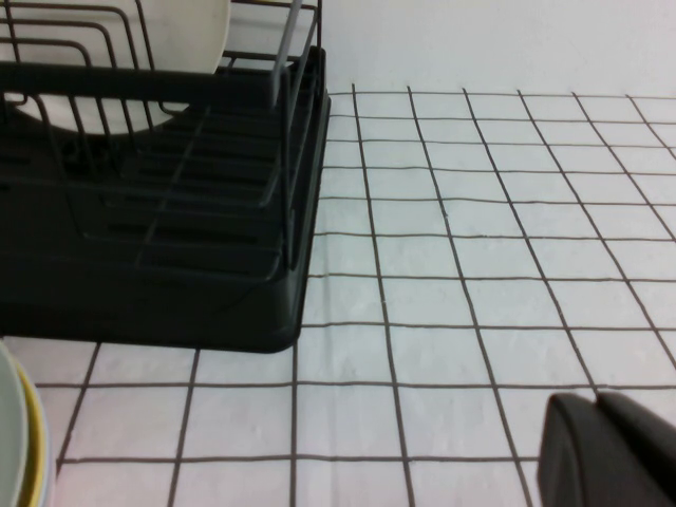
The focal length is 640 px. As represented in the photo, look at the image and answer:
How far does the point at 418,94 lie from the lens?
59.1 centimetres

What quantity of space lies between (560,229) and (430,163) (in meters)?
0.11

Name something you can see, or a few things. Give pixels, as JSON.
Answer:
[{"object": "mint plate", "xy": [8, 413]}]

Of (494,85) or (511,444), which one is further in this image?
(494,85)

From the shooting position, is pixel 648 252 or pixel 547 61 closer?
pixel 648 252

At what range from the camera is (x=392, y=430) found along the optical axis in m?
0.32

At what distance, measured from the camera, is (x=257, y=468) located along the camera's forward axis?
0.977 ft

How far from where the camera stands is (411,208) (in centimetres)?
45.5

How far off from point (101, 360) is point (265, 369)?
3.38 inches

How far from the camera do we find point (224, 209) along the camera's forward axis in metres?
0.41

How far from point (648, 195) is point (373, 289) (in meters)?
0.24

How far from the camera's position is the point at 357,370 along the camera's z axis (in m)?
0.34

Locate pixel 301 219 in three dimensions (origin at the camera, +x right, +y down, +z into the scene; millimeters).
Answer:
(-17, -26, 390)

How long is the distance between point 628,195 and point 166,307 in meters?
0.35

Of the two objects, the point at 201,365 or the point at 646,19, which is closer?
the point at 201,365

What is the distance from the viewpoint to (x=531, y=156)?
0.52 metres

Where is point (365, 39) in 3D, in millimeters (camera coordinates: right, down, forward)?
(32, -198, 572)

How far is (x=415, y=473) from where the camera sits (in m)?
0.30
